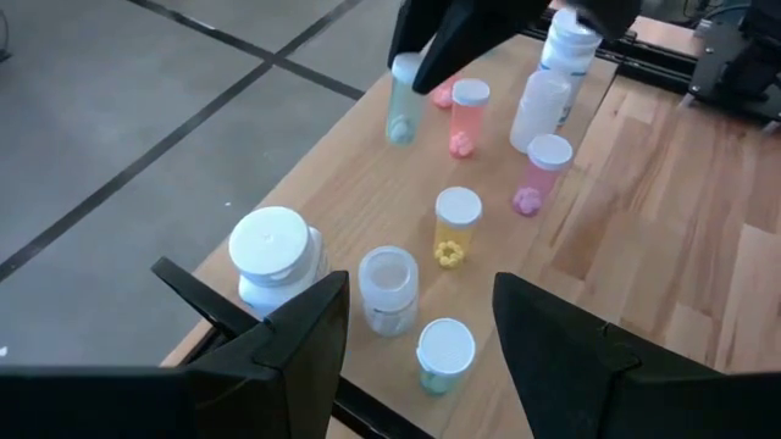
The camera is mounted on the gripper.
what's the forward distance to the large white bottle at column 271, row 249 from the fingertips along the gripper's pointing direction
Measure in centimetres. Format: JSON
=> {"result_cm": 7.9}
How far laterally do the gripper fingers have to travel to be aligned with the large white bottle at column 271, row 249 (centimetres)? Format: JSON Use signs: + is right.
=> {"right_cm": -6.9}
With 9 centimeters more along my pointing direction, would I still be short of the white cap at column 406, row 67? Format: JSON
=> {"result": true}
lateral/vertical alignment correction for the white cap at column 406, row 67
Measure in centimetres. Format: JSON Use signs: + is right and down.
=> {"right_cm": -0.2, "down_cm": -6.3}
